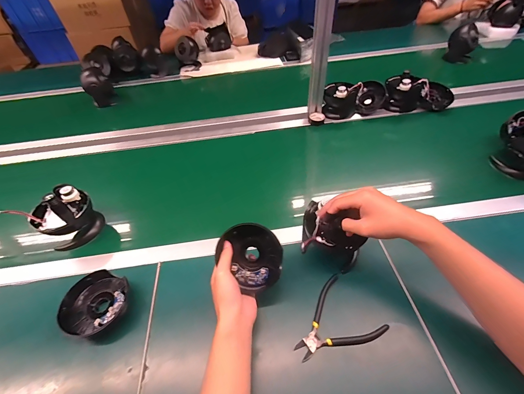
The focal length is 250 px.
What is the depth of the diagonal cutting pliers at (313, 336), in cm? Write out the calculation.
Opposite edges: (294, 349), (388, 325)
Physical size parallel to the image plane ~ 16.6 cm
Apparent size = sqrt((388 - 294)**2 + (349 - 325)**2) = 97 px
Distance = focal length * physical size / apparent size = 250 * 16.6 / 97 = 42.8 cm
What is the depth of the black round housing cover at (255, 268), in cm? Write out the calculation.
Opposite edges: (250, 222), (251, 296)
Physical size parallel to the image plane ~ 12.7 cm
Apparent size = sqrt((251 - 250)**2 + (296 - 222)**2) = 74 px
Distance = focal length * physical size / apparent size = 250 * 12.7 / 74 = 42.9 cm
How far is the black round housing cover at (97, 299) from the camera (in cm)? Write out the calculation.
Opposite edges: (60, 304), (127, 303)
Physical size parallel to the image plane ~ 12.9 cm
Apparent size = sqrt((127 - 60)**2 + (304 - 303)**2) = 67 px
Distance = focal length * physical size / apparent size = 250 * 12.9 / 67 = 48.1 cm
